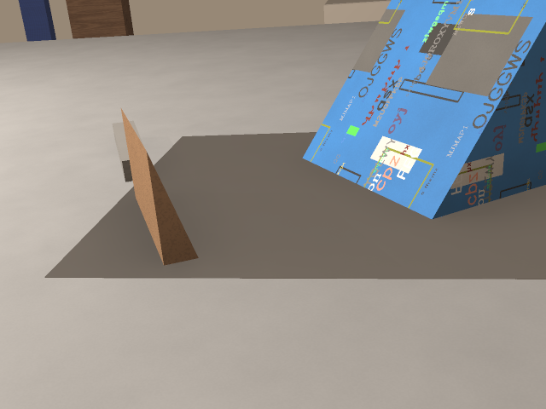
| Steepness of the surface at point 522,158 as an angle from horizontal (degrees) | 90 |
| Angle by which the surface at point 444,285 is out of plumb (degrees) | 90 |
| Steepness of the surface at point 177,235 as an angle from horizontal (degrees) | 90 |
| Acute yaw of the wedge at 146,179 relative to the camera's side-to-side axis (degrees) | 71 |
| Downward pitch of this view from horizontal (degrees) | 22 |
